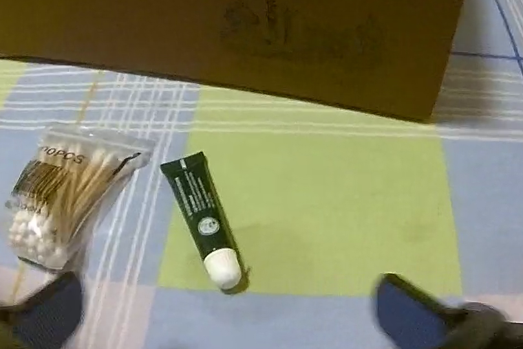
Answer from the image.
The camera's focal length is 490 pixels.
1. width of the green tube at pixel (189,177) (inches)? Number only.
0.7
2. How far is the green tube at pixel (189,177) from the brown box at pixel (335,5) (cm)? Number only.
11.4
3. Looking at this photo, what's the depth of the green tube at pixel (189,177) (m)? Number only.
0.250
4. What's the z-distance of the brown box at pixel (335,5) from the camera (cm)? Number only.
22.3
